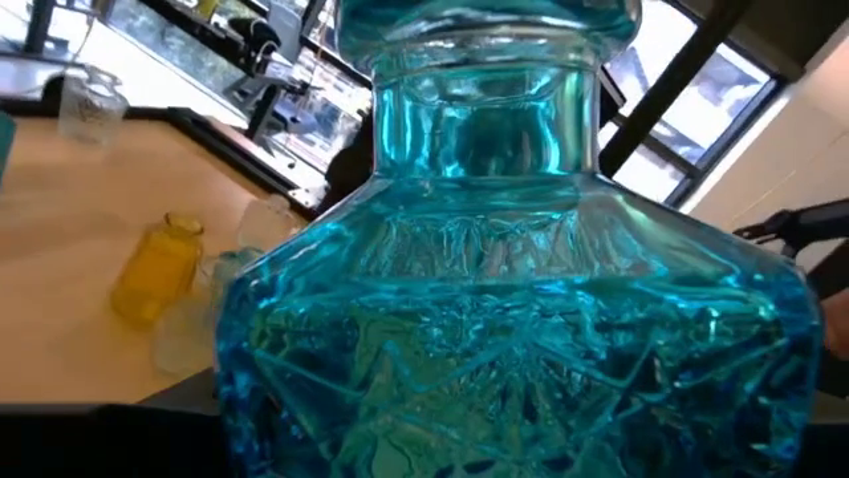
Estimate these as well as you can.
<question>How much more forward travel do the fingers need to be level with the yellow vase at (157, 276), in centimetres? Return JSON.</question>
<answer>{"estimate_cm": 27.2}</answer>
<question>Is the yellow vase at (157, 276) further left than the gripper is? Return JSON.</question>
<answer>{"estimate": true}</answer>
